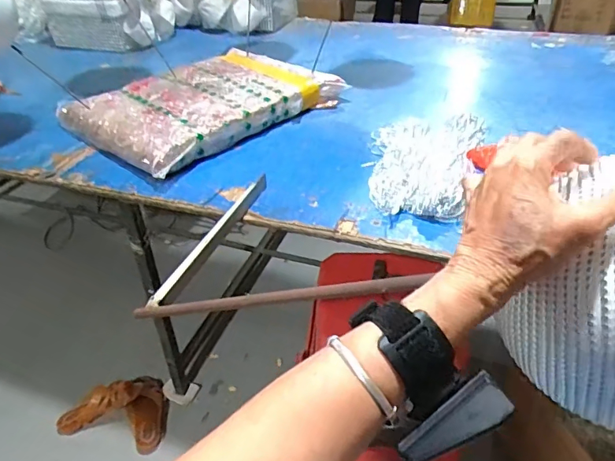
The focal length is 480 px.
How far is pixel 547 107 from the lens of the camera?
1.155 m

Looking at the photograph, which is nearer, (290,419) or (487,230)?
(290,419)

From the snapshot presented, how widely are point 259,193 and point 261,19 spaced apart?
1046 millimetres

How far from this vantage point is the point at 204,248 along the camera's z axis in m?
0.685

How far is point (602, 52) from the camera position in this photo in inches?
58.31

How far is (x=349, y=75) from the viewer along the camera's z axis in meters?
1.344

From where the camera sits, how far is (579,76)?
1315mm

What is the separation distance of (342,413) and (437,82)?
1.183 metres

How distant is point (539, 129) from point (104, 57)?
4.225 feet

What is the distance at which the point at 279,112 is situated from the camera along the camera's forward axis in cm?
105.6

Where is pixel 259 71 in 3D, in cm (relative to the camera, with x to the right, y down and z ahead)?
(-11.7, -38.5, 116.7)

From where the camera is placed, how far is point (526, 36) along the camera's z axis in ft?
5.224

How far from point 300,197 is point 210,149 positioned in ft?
0.762

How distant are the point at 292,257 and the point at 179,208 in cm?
107.6

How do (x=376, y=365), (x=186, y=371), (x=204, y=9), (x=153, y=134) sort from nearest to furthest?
(x=376, y=365) < (x=153, y=134) < (x=186, y=371) < (x=204, y=9)

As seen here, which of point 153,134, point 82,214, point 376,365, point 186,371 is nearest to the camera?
point 376,365

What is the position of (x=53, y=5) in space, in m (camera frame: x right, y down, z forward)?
(-0.774, -0.686, 1.467)

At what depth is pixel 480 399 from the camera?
0.896 feet

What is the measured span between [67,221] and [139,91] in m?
1.169

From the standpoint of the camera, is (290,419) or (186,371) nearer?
(290,419)

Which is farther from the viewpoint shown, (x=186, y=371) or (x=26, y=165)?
(x=186, y=371)

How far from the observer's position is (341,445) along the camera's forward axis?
10.12 inches

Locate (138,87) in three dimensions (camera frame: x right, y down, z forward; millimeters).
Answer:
(-386, -327, 1101)
